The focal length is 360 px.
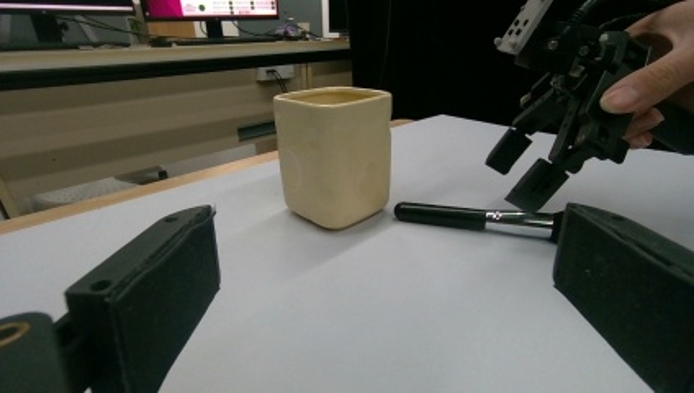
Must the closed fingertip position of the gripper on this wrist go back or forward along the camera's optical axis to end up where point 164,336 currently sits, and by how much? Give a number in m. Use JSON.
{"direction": "back", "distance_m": 0.044}

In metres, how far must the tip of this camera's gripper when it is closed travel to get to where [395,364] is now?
0.11

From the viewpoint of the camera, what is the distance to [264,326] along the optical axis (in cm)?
21.3

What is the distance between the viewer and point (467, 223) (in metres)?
0.30

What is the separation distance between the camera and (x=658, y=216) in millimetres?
318

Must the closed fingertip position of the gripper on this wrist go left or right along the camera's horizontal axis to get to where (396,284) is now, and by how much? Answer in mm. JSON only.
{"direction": "right", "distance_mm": 24}

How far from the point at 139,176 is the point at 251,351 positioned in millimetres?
1982

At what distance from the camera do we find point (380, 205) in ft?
1.09

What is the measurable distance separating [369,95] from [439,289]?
17.7 centimetres

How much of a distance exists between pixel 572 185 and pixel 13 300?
1.639 feet

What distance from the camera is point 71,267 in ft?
0.89

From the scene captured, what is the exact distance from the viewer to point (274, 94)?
1.59 metres

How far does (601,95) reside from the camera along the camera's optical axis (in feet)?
0.74

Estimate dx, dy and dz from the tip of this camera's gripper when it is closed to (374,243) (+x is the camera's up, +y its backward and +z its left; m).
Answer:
(-0.031, -0.179, -0.012)

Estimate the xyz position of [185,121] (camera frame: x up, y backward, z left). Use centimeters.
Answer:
(29.3, -139.5, 63.8)

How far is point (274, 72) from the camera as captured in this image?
5.020ft

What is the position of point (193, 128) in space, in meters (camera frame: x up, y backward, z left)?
(0.273, -1.427, 0.620)

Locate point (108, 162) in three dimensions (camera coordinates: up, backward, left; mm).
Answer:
(120, -1268, 859)

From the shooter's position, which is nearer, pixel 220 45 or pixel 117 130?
pixel 117 130

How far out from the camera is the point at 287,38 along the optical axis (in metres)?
1.74

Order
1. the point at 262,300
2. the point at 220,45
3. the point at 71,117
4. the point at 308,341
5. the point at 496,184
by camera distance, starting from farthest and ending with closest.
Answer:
1. the point at 220,45
2. the point at 71,117
3. the point at 496,184
4. the point at 262,300
5. the point at 308,341

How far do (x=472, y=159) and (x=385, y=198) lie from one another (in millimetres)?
195

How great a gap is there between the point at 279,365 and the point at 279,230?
0.14m

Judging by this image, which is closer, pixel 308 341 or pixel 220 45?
pixel 308 341

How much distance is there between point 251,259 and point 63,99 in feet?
4.04

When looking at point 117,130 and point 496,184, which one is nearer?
point 496,184

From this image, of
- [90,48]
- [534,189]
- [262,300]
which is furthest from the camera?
[90,48]
